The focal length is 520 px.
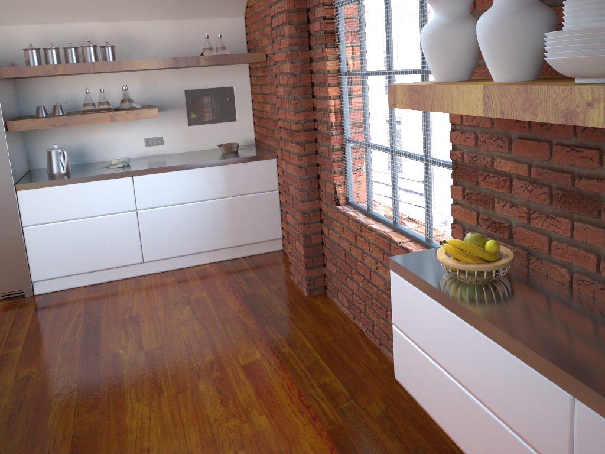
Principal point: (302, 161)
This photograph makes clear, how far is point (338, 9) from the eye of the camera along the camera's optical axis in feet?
9.76

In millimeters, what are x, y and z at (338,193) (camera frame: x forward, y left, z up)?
(3236, -226, -196)

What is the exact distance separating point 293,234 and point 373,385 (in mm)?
1357

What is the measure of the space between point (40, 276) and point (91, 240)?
0.45 meters

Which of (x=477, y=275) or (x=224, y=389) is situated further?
(x=224, y=389)

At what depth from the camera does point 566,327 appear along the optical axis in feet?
4.26

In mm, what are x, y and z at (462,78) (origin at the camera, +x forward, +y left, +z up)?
(1568, -482, 251)

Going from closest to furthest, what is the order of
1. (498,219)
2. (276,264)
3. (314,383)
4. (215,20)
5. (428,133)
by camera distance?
(498,219) → (428,133) → (314,383) → (276,264) → (215,20)

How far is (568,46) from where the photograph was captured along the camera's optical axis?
3.31 feet

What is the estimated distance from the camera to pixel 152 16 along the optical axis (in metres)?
4.56

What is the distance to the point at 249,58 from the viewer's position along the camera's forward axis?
4271 mm

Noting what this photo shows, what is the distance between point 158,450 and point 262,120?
2.99 meters

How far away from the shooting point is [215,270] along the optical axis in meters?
4.20

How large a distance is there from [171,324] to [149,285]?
733 mm

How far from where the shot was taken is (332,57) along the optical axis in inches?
122

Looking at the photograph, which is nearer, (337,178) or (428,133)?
(428,133)

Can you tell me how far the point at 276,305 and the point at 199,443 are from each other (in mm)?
1315

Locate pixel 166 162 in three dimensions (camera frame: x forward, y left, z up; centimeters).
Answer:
(430, 112, -1)

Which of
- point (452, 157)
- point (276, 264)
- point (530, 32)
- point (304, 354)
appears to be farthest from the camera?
point (276, 264)

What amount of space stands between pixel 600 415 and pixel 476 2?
49.9 inches

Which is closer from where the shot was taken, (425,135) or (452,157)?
(452,157)

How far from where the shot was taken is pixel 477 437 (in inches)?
58.0

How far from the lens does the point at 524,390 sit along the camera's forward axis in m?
1.26
